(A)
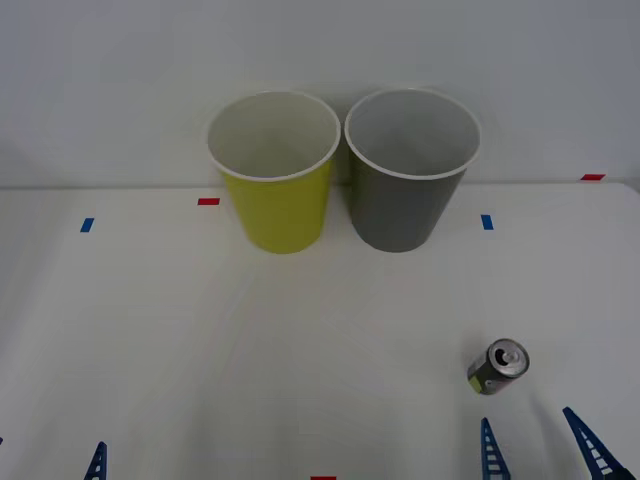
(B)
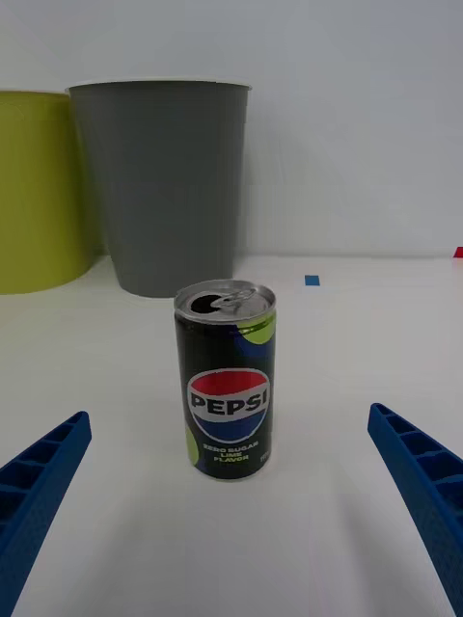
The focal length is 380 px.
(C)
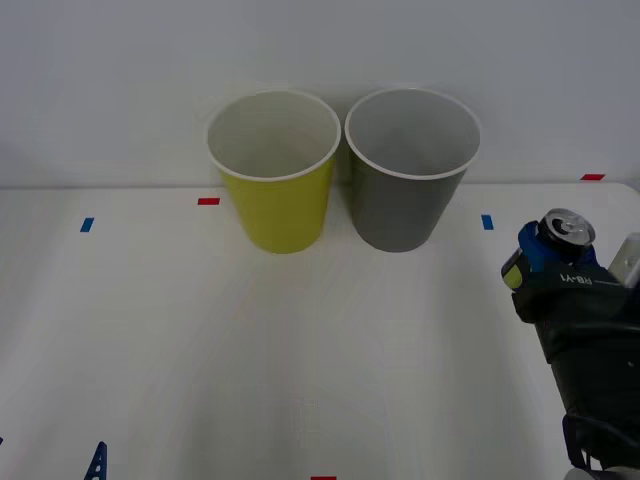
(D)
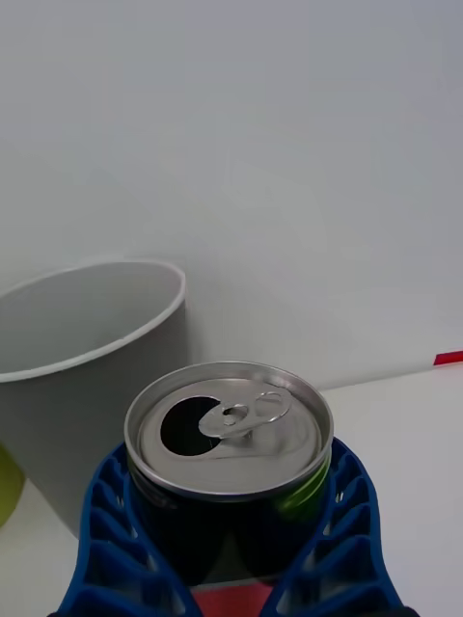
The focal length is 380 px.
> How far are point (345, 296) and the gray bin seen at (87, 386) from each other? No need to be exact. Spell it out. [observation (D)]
thirty-two centimetres
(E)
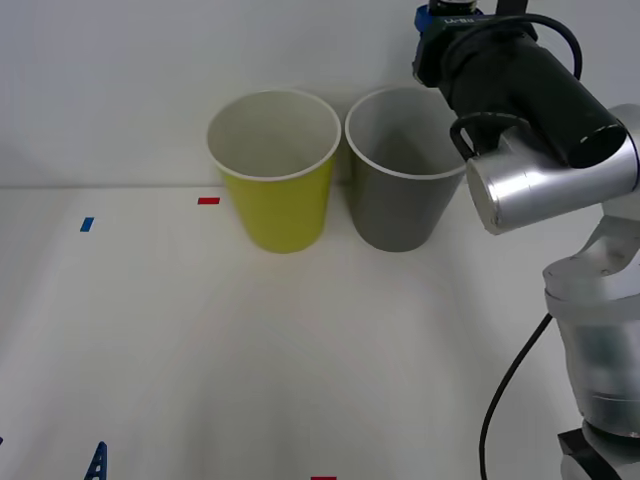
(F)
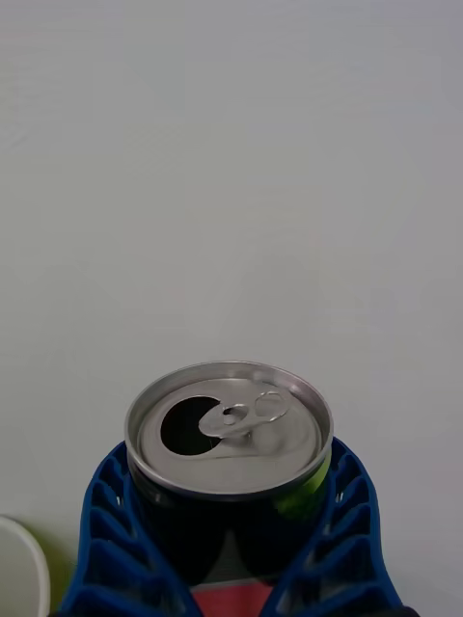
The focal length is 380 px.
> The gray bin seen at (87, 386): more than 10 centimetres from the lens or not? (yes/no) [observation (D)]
yes
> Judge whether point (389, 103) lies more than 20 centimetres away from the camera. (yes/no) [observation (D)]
yes
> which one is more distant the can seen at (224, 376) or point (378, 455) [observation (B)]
point (378, 455)
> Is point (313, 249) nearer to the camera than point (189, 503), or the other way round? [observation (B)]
point (189, 503)
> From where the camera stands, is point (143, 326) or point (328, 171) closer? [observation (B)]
point (143, 326)
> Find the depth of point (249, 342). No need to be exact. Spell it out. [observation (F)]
twenty centimetres
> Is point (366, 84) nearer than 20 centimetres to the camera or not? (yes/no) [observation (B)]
no
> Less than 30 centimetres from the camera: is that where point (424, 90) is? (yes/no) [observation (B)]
no
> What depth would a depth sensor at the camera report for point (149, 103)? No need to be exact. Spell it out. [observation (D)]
thirty-five centimetres
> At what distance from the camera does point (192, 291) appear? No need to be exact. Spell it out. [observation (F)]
twenty centimetres
